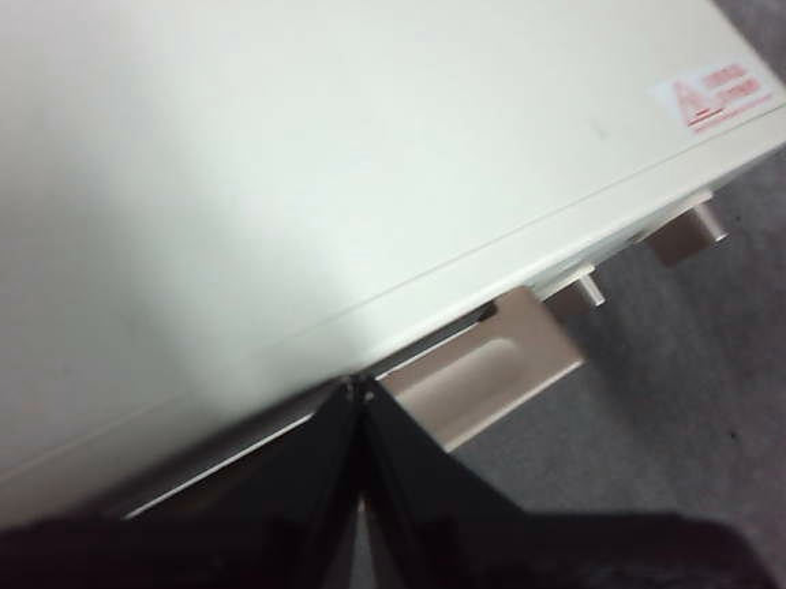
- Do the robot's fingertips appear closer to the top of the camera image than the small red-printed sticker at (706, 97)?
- no
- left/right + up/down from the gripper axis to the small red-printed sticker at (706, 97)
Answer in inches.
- right 4.6 in and up 2.1 in
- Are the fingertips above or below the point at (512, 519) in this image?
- above
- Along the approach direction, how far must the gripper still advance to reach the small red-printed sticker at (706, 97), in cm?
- 11.5 cm
